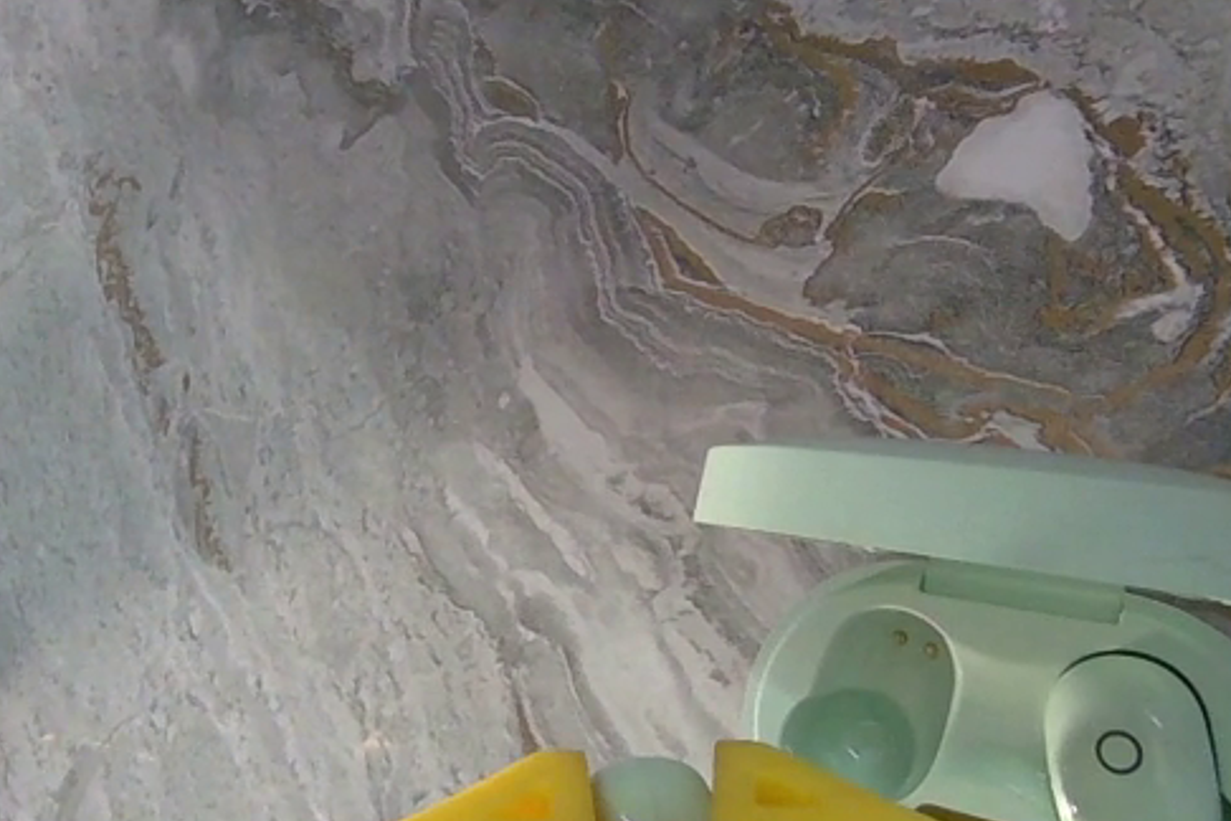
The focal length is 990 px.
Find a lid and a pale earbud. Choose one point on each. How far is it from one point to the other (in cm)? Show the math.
Lid: at (1054, 515), depth ≈ 7.4 cm
Pale earbud: at (1146, 819), depth ≈ 9.4 cm
Difference across the image ≈ 3.5 cm
Depth difference = 9.4 - 7.4 = 2.0 cm
Straight-line distance = √(difference across the image² + depth difference²) = √(3.5² + 2.0²) = 4.0 cm
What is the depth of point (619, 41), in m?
0.172
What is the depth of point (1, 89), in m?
0.284
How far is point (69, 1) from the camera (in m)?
0.274
